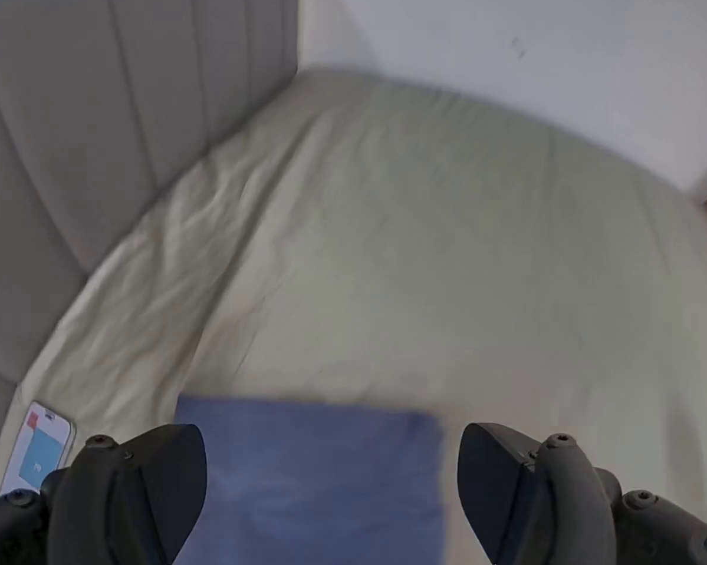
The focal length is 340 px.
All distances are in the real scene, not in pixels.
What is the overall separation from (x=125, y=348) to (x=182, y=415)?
0.107 meters

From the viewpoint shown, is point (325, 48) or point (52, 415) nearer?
point (52, 415)

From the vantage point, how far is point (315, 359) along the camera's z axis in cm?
32.0

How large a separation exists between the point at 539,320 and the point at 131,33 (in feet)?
2.005

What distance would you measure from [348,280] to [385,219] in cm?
11.8

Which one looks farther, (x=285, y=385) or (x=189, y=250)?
(x=189, y=250)

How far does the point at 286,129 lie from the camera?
0.572 metres

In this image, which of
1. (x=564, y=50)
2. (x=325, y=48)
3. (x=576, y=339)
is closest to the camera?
(x=576, y=339)

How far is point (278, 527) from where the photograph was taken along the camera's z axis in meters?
0.215

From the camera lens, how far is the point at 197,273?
1.185ft

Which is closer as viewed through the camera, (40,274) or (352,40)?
(40,274)

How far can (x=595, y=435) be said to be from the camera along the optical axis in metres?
0.292

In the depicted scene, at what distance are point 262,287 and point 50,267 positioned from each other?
0.254 metres

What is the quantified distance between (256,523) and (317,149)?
0.527 metres

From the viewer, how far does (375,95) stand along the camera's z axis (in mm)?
709

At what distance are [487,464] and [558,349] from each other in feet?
1.093

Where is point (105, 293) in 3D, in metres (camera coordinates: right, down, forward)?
(-0.295, 0.015, 0.327)

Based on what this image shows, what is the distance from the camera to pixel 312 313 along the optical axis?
13.76 inches

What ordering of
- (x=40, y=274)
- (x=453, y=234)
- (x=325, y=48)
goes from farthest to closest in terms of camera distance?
(x=325, y=48) → (x=453, y=234) → (x=40, y=274)

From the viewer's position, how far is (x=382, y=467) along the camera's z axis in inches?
10.40

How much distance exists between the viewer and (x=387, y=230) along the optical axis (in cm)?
43.3

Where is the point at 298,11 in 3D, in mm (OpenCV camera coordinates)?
(-133, -706, 674)

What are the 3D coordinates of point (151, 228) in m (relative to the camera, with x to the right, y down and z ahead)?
(-0.271, -0.072, 0.394)
